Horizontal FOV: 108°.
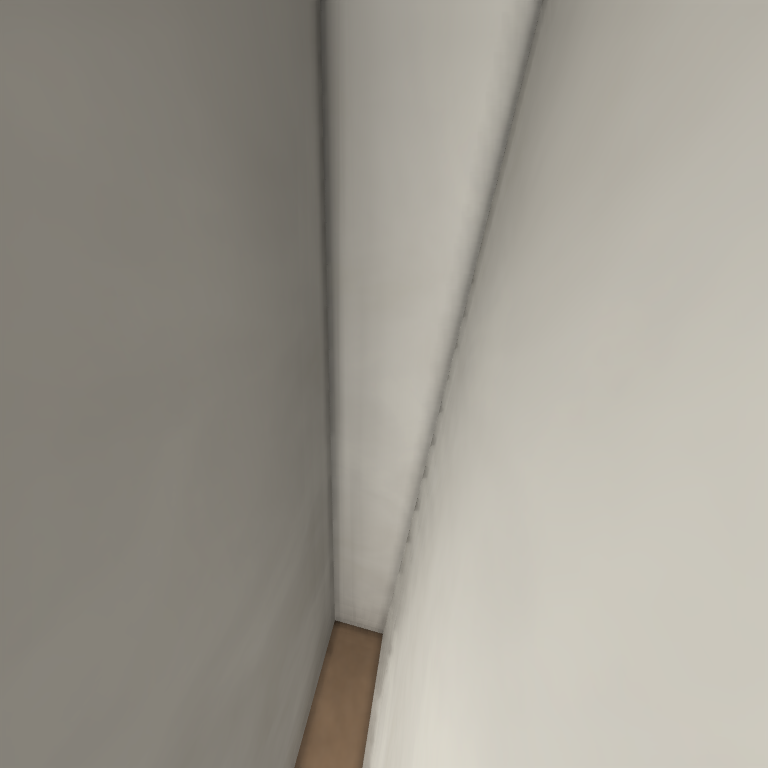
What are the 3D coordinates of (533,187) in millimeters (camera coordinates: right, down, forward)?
(123, -162, 231)

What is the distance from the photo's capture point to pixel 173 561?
292 mm

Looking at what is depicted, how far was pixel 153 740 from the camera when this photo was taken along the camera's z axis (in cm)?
31.1

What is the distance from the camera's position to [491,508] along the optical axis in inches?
7.56

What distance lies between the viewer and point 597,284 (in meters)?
0.115

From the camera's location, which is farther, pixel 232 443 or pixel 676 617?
pixel 232 443

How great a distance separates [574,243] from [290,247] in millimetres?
375

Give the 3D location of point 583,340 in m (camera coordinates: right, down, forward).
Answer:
(0.084, -0.018, 0.118)

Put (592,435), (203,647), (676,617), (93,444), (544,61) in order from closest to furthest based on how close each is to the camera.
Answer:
(676,617) < (592,435) < (93,444) < (544,61) < (203,647)

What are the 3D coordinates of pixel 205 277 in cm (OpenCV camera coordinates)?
(-17.0, -10.1, 26.7)

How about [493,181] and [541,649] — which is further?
[493,181]

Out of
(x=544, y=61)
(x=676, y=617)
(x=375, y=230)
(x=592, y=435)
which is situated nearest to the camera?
(x=676, y=617)

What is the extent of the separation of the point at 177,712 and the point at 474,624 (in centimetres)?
42.7

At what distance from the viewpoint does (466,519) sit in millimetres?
251

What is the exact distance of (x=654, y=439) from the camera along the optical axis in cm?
7.6

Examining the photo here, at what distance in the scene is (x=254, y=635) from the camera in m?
0.529

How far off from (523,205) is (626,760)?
319 millimetres

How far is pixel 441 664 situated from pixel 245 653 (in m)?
0.462

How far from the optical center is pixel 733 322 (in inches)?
2.41

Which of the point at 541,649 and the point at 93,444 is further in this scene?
the point at 93,444

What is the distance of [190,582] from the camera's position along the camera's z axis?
324 mm

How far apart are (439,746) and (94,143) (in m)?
0.471

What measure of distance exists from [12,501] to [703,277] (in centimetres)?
32.1
